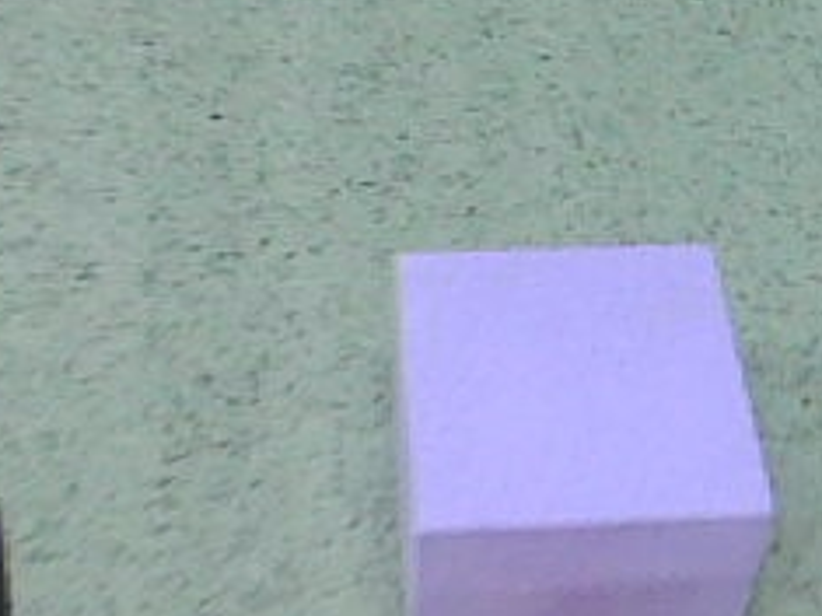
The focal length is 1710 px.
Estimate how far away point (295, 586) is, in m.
0.34
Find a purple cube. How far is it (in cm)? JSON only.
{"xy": [582, 463], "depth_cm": 28.8}
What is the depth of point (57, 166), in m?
0.41
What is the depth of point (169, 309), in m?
0.38
